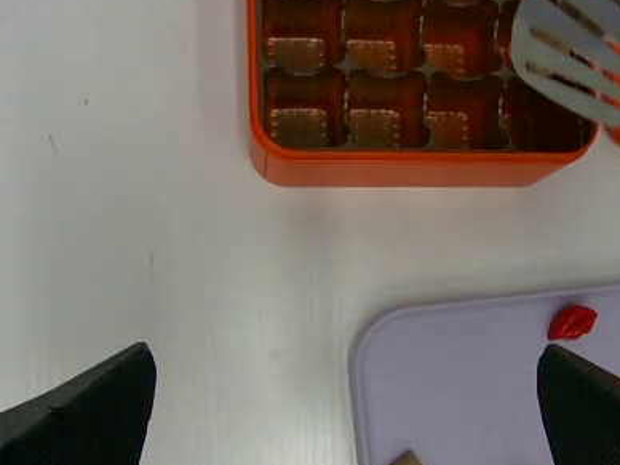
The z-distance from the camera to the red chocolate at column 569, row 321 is 14 in.
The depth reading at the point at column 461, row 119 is 15 in.
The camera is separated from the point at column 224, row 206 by 14 in.
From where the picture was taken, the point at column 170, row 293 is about 14 in away.
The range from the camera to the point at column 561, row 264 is 15 in.
